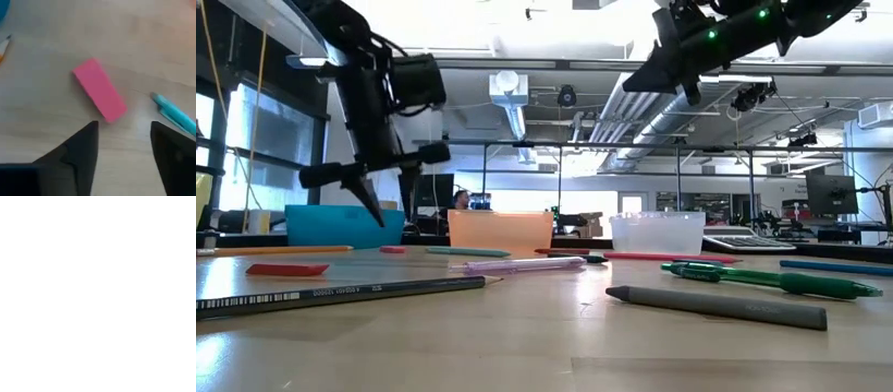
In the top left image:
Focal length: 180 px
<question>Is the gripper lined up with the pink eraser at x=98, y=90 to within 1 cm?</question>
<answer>nope</answer>
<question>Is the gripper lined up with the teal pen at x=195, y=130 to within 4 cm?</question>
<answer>nope</answer>
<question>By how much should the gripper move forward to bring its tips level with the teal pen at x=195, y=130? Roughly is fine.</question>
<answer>0.05 m</answer>
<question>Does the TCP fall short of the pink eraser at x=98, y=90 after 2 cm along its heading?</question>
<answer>yep</answer>
